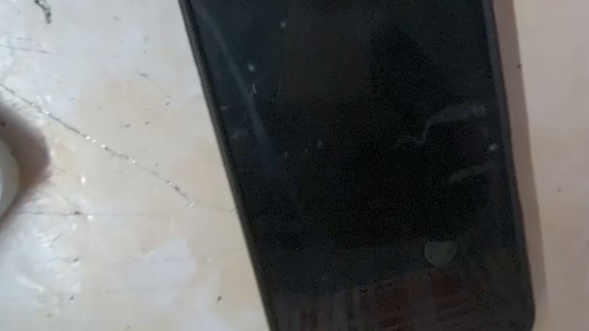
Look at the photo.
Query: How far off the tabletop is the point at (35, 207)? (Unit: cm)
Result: Its height is 0.0 centimetres.
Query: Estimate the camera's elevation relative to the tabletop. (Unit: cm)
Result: The camera is at 13.6 centimetres.
